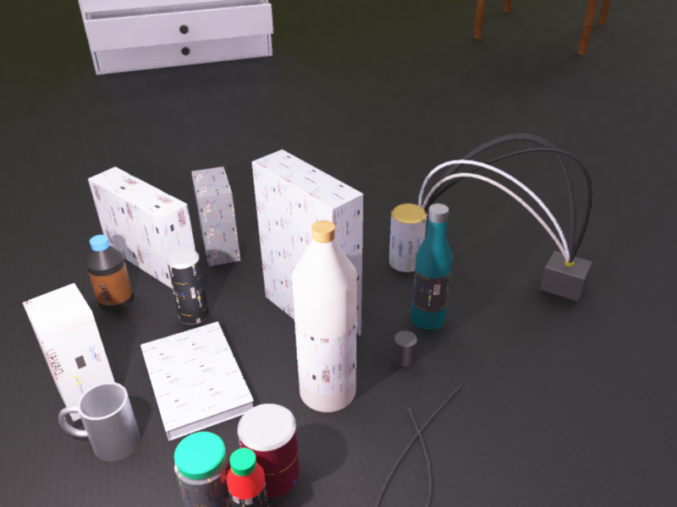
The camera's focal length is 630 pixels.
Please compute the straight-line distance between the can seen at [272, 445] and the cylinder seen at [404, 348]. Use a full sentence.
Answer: A string stretched from the can seen at [272, 445] to the cylinder seen at [404, 348] would measure 12.1 inches.
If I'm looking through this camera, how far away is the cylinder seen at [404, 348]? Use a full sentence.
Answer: In camera coordinates, the cylinder seen at [404, 348] has a depth of 39.8 inches.
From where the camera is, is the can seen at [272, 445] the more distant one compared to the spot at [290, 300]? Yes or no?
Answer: no
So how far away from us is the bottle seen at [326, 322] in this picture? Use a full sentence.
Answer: The distance between the lens and the bottle seen at [326, 322] is 33.5 inches.
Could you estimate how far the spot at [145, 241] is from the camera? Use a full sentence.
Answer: In camera coordinates, the spot at [145, 241] has a depth of 46.3 inches.
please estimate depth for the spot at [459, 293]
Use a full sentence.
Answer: The depth of the spot at [459, 293] is 46.5 inches.
